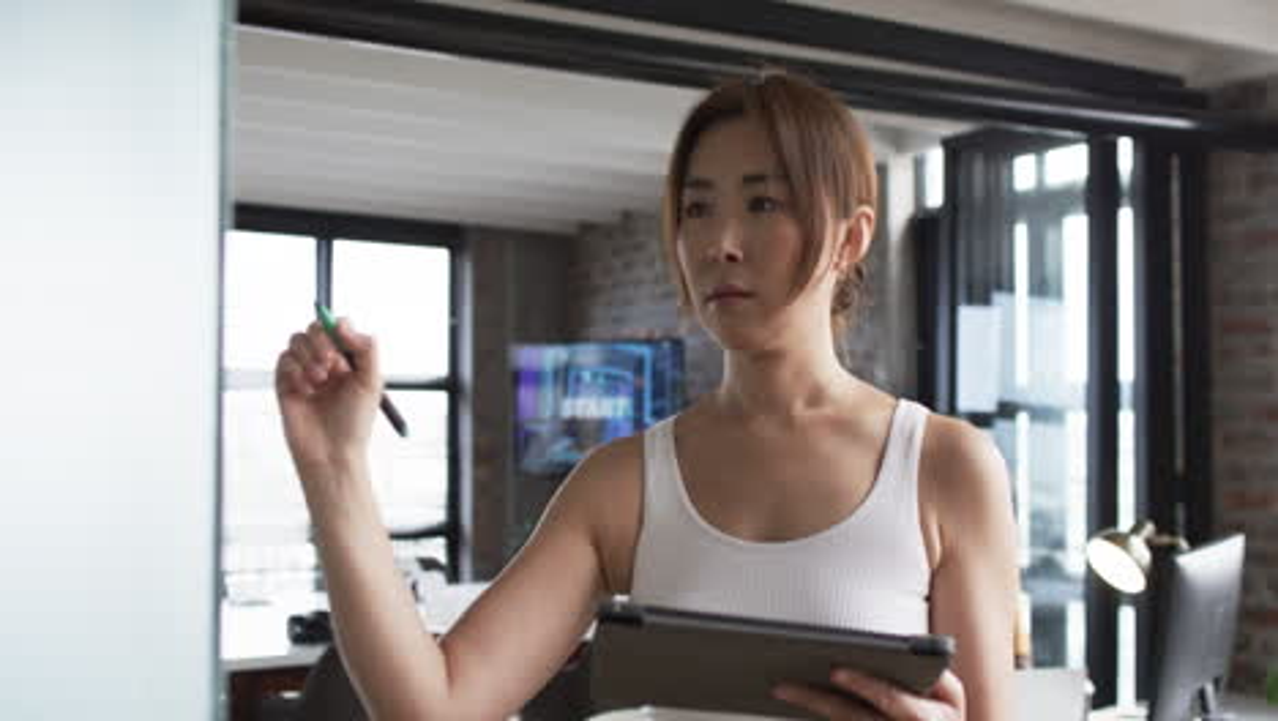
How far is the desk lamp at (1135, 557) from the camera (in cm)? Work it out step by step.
Edges: (1098, 578), (1155, 524)
Physical size ≈ 17.4 cm
Size in pixels = sqrt((1155 - 1098)^2 + (578 - 524)^2) = 79 px
Focal length ≈ 1310 px
Distance from the camera = focal length * physical size / size in pixels = 1310 * 17.4 / 79 = 288.5 cm
